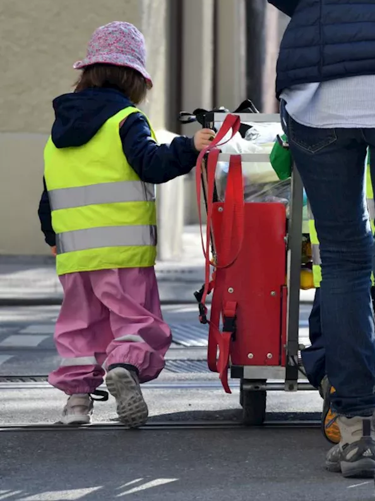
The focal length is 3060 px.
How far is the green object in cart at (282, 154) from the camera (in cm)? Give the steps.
Opposite edges: (276, 136), (287, 179)
Actual span ≈ 14.4 cm
Apparent span = sqrt((287 - 276)^2 + (179 - 136)^2) = 44 px
Distance from the camera = focal length * actual span / apparent span = 3060 * 14.4 / 44 = 1001.5 cm
